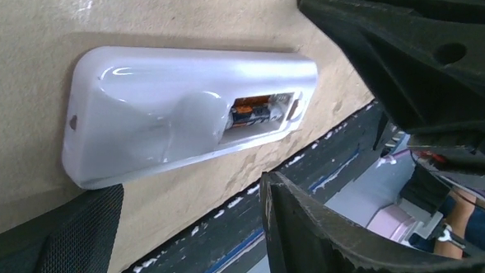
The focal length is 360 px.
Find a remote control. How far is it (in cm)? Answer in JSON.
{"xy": [172, 112], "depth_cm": 12.3}
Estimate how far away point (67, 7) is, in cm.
9.9
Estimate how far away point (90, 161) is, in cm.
11.2
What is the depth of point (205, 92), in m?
0.130
